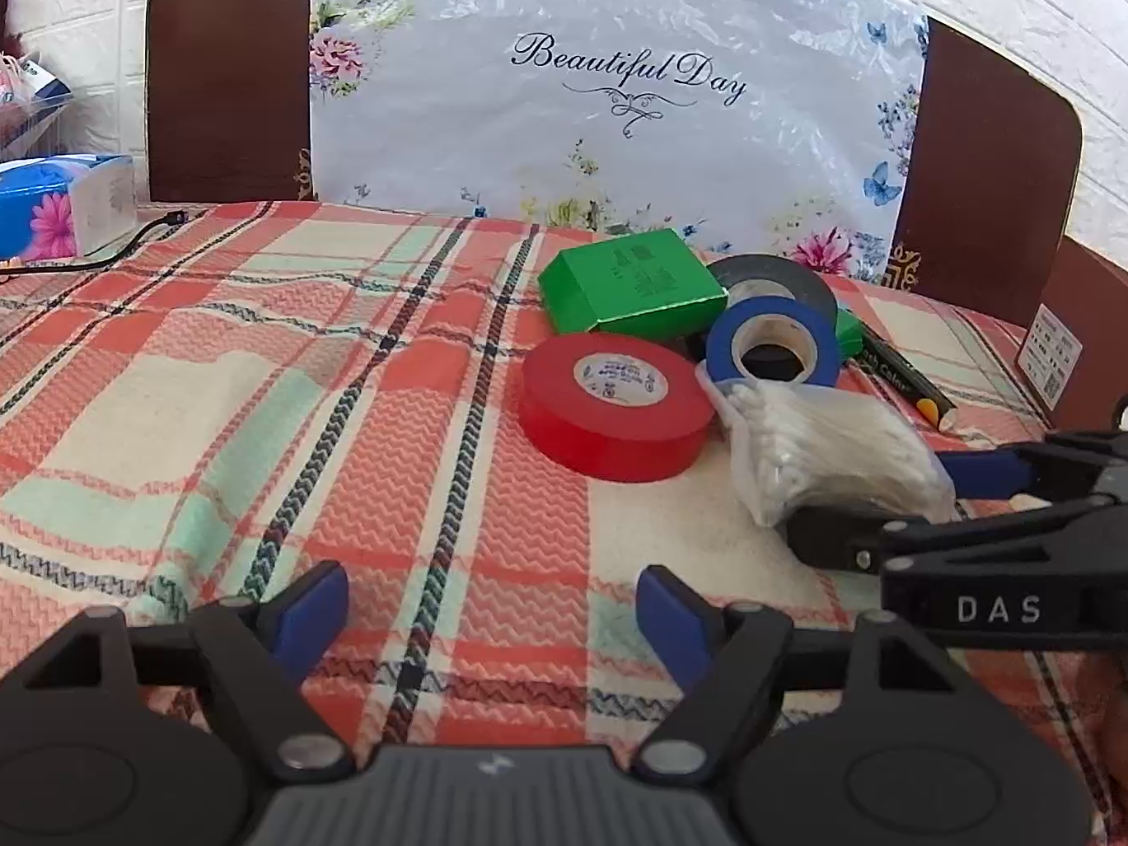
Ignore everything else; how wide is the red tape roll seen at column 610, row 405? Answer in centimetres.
Best guess: 6.7 cm.
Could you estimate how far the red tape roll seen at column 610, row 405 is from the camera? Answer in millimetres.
About 201 mm from the camera.
